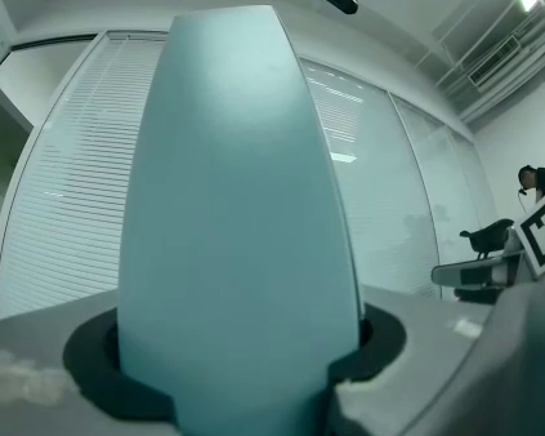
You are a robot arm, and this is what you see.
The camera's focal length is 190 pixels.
point (81,56) depth from viewpoint = 19.1 inches
point (105,208) depth from viewpoint = 20.3 inches
point (378,138) depth from viewpoint = 42.2 inches
point (70,75) depth from viewpoint = 18.1 inches
point (151,70) depth from viewpoint = 26.1 inches
point (409,218) depth from viewpoint = 40.1 inches
range to point (379,78) = 49.9 inches
